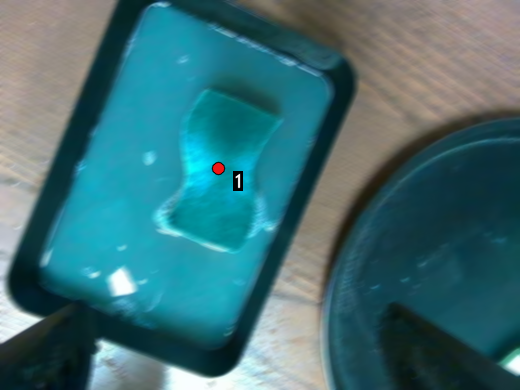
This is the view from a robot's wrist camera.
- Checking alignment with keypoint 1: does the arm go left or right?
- Left.
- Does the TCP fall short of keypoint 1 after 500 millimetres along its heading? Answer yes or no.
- No.
